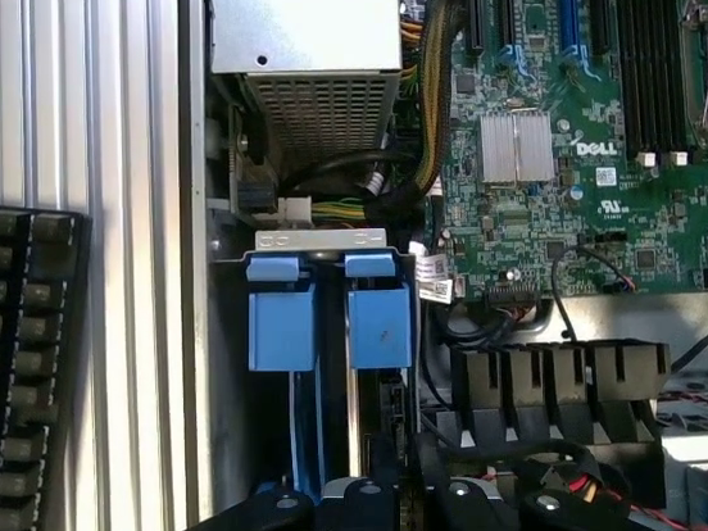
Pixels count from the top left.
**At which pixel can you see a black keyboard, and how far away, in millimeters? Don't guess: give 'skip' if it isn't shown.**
[7, 377], 286 mm

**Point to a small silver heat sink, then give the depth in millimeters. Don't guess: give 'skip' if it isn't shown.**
[517, 149], 301 mm

